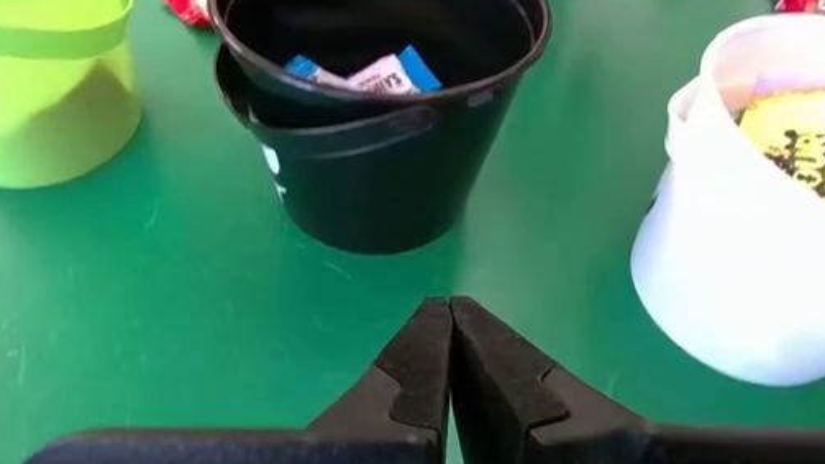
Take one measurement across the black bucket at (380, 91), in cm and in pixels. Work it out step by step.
True span ~ 12.2 cm
Opposite edges: (222, 91), (512, 91)
Span in the image = 512 - 222 = 290 px
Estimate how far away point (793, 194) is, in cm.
16.9
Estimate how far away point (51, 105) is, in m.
0.27
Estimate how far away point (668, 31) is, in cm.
44.7
